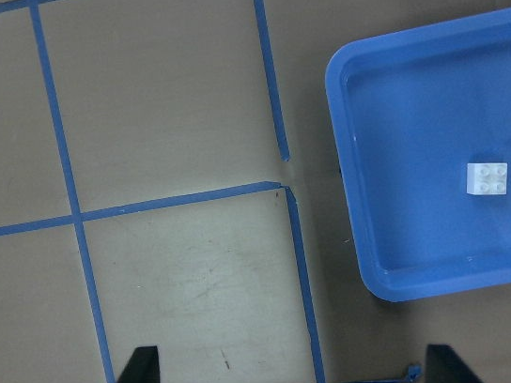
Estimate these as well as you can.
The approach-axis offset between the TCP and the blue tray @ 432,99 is 312 millimeters.
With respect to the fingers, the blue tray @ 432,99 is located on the right.
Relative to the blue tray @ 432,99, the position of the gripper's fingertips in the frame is lower.
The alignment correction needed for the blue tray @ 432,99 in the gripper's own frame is 164 millimeters to the right and 123 millimeters up.
